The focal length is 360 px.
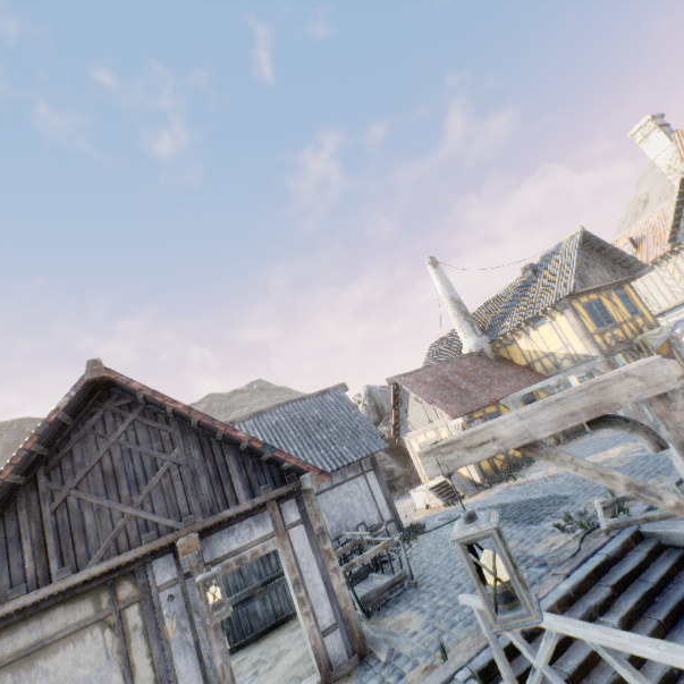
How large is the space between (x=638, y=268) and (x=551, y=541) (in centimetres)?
1770

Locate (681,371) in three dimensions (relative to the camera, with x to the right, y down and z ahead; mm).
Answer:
(16230, 1462, 17480)

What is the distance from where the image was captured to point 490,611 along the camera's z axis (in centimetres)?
203

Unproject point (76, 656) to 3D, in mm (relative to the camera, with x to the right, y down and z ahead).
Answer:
(-3714, 4409, 4961)

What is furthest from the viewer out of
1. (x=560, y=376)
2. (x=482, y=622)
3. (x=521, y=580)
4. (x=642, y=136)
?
(x=642, y=136)

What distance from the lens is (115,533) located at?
5454 mm

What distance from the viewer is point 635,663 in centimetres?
472

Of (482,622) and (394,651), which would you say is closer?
(482,622)

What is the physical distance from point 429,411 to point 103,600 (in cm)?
1360

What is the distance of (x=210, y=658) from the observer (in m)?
5.43

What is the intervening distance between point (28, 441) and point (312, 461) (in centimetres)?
814

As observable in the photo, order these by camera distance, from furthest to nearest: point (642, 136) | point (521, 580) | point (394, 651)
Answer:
point (642, 136) → point (394, 651) → point (521, 580)

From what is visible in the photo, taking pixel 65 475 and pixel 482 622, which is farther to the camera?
pixel 65 475

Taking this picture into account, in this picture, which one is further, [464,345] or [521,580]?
[464,345]

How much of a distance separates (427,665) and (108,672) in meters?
4.56

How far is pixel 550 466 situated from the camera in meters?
13.6

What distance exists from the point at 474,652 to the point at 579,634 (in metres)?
2.83

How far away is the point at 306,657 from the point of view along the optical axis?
22.8ft

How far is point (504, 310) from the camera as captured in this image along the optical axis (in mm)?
20550

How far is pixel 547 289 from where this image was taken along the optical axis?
57.6ft

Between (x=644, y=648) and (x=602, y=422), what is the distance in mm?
1798

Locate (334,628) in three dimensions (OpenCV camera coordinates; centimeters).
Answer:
(-14, 492, 610)

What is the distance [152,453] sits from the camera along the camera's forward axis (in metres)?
6.08
